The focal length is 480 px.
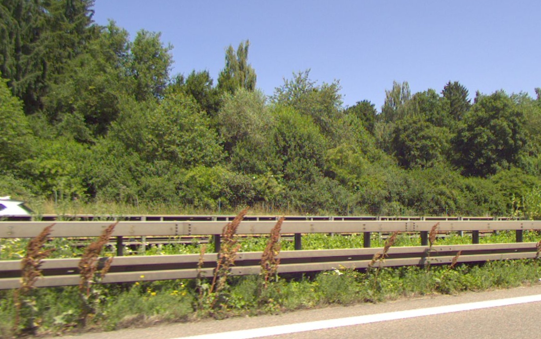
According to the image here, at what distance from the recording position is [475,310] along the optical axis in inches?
244

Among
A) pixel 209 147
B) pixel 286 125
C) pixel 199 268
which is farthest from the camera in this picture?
pixel 286 125

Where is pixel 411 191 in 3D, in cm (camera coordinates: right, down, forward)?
(1277, 191, 4287)

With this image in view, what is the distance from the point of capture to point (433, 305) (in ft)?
21.1

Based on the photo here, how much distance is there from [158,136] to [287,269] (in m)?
31.2

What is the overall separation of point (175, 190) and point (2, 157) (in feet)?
36.1

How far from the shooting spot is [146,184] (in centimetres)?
3522

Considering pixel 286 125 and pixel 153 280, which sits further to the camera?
pixel 286 125

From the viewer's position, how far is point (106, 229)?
6.06 m

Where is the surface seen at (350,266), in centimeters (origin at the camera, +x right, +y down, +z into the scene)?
(132, 152, 771)

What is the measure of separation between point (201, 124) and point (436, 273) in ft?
102

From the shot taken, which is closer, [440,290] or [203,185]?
[440,290]

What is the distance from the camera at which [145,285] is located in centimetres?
609

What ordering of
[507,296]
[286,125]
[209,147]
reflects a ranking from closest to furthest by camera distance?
[507,296]
[209,147]
[286,125]

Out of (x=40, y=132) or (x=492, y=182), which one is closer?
(x=40, y=132)

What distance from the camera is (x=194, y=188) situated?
113 feet

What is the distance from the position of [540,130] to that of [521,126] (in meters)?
4.01

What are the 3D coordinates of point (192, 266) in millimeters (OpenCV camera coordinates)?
(-989, 1187, 6107)

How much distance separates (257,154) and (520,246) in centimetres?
3094

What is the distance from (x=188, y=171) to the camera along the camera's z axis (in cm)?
3465

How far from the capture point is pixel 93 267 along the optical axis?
214 inches

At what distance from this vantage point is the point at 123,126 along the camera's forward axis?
38.5m

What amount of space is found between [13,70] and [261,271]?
49.5 metres
